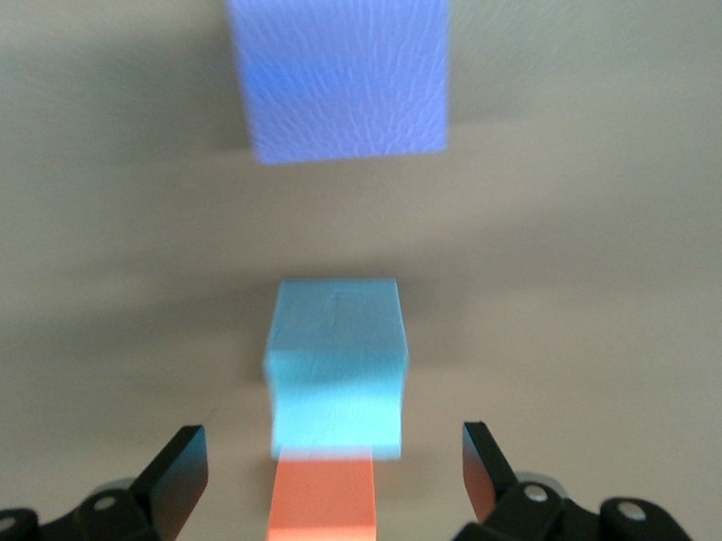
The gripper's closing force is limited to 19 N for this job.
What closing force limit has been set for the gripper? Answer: The closing force limit is 19 N.
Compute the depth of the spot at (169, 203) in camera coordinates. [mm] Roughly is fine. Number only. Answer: 208
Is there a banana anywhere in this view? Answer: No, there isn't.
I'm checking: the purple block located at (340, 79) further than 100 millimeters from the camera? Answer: yes
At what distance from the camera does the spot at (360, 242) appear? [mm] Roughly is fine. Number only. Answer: 221
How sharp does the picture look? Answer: It looks rather soft and slightly blurry.
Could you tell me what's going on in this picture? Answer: Orange, light blue and purplish-blue blocks appear over a plain pale surface, with two black gripper fingers at the lower edges.
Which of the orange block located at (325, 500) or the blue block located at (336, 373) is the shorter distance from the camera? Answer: blue block
